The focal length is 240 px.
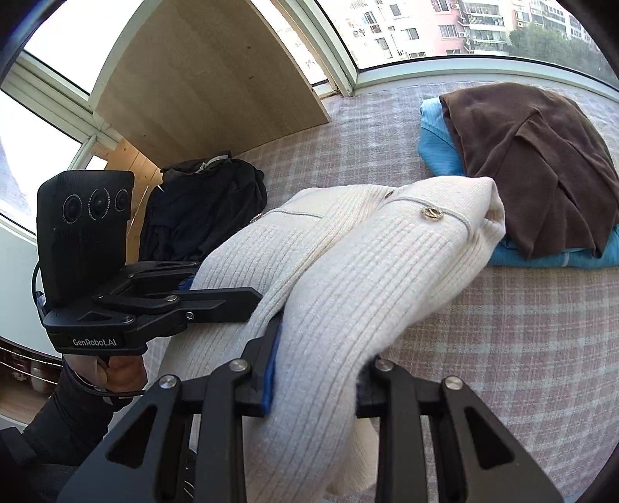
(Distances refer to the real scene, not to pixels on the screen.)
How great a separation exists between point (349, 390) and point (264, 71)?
46.0 centimetres

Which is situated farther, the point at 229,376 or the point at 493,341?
the point at 493,341

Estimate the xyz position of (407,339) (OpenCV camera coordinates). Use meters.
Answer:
(0.097, 0.079, 0.208)

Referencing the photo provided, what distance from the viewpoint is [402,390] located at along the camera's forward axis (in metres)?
0.063

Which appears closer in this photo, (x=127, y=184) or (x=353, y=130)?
(x=127, y=184)

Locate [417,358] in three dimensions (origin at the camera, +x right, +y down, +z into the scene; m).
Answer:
(0.104, 0.095, 0.196)

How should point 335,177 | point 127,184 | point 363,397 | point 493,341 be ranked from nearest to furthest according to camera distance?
point 363,397 < point 127,184 < point 493,341 < point 335,177

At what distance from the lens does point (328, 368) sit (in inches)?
2.84

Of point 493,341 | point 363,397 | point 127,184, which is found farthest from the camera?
point 493,341

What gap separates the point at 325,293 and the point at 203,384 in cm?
5.6

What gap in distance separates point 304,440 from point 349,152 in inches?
13.83

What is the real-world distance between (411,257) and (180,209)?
45.2 centimetres

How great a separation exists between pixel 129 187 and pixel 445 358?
0.289m

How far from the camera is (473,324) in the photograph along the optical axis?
0.178 m

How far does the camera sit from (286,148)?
0.414m

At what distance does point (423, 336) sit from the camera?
0.659ft

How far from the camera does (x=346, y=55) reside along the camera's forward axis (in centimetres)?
34.3

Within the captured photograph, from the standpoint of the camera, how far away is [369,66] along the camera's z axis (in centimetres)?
36.4

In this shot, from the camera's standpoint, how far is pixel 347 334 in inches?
2.97

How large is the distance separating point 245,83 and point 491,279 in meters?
0.487

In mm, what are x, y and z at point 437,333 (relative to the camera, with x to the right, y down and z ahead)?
(124, 71, 194)

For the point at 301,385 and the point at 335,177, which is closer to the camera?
the point at 301,385

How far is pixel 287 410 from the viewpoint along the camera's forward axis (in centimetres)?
7.0
